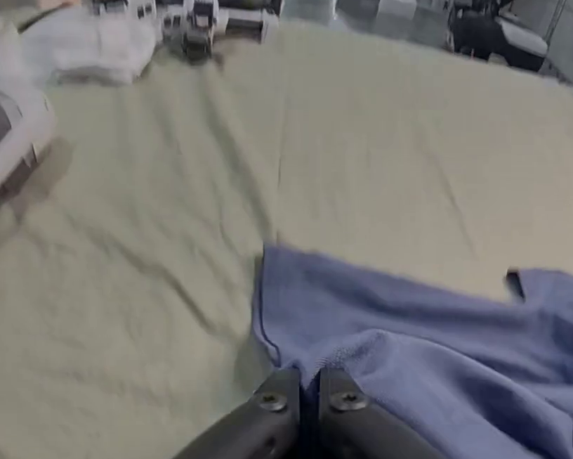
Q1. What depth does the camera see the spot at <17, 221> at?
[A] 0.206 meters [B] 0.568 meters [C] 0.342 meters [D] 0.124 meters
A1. [C] 0.342 meters

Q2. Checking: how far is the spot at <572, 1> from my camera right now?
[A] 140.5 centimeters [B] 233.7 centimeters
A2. [B] 233.7 centimeters

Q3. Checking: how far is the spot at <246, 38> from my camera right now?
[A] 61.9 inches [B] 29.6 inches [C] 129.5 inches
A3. [B] 29.6 inches

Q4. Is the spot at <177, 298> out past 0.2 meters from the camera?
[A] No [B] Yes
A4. [B] Yes

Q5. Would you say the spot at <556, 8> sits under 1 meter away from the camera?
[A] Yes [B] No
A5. [B] No

